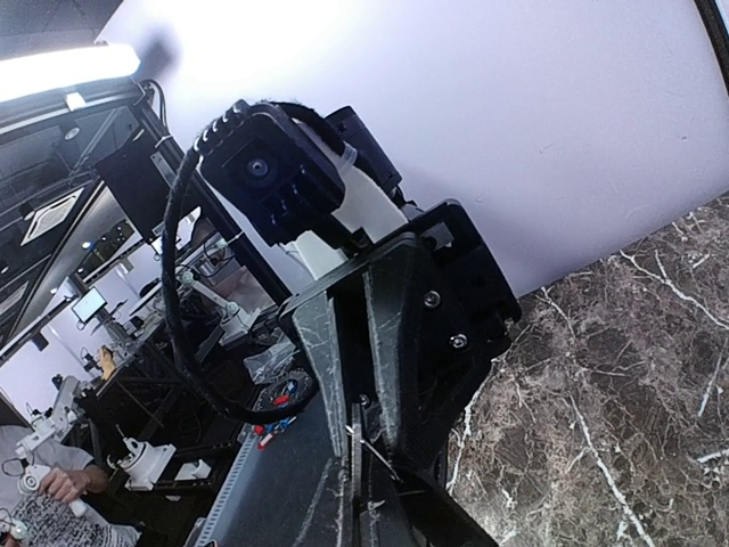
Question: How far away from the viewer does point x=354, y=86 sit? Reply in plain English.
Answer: In this image, the depth of point x=354, y=86 is roughly 24 in.

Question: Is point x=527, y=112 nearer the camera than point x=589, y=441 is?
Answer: No

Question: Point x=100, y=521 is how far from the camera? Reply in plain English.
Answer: The camera is separated from point x=100, y=521 by 28 in.

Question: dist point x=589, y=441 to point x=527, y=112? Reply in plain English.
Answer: In the real scene, point x=589, y=441 and point x=527, y=112 are separated by 20 in, point to point.

